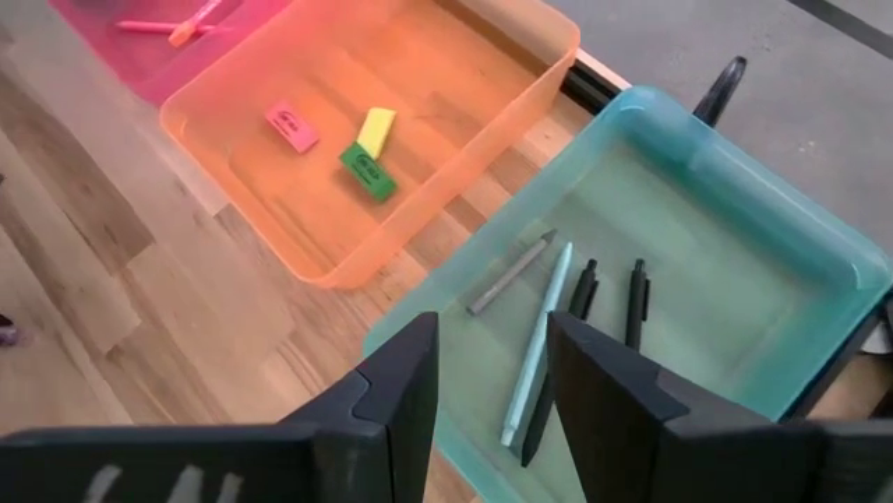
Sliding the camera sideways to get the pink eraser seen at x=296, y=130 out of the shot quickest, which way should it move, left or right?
right
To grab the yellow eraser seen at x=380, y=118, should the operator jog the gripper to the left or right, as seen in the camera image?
left
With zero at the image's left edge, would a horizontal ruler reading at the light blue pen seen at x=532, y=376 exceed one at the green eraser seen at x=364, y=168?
yes
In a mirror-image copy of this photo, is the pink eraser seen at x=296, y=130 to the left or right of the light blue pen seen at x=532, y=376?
right
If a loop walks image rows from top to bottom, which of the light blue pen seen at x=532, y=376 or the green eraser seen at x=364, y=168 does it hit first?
the green eraser
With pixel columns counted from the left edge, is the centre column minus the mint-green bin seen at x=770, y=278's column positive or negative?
negative
